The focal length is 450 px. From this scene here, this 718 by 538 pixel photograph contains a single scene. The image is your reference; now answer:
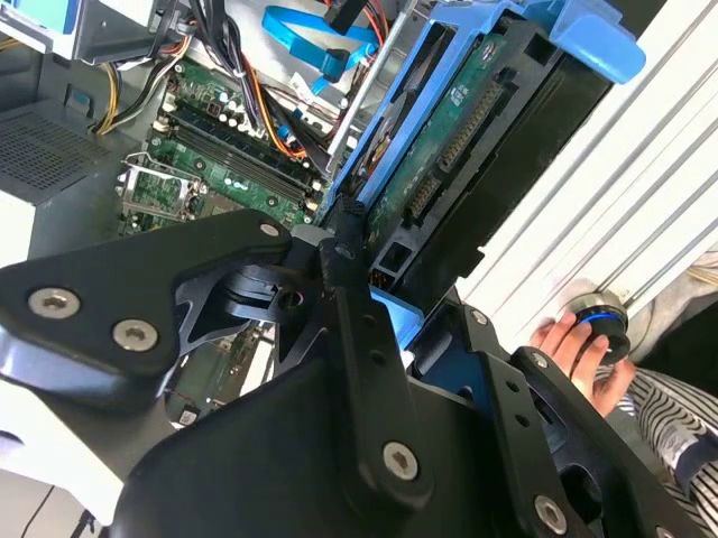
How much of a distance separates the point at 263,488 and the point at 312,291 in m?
0.059

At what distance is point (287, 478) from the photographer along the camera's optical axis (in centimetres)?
6.3

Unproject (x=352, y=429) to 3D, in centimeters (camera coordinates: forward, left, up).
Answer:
(6.7, 0.1, -2.5)

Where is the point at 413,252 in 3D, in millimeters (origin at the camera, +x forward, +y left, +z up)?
(132, -17, 4)

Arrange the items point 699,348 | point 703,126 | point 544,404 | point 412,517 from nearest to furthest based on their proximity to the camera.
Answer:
point 412,517 → point 544,404 → point 703,126 → point 699,348

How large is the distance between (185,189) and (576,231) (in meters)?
0.390

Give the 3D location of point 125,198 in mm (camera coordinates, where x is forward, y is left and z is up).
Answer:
(414, 218, 63)

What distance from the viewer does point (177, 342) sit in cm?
7.2

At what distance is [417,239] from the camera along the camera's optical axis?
13.0 cm

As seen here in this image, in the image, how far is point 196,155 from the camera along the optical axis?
414 mm

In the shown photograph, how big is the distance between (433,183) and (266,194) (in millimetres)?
329

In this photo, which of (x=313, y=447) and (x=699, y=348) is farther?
(x=699, y=348)

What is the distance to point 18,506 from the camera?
4.013 ft

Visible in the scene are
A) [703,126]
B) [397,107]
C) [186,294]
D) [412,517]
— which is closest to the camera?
[412,517]

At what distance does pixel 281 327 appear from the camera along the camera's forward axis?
11.3cm

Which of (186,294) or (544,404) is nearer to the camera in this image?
(186,294)

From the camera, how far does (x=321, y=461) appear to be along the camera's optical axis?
68 millimetres

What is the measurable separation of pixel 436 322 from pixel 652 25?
376mm

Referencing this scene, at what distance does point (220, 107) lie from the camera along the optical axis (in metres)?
0.386

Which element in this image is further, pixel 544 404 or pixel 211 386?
pixel 211 386

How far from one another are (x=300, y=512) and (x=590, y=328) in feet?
1.574

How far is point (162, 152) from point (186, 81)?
7.1 cm

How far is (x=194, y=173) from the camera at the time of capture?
424mm
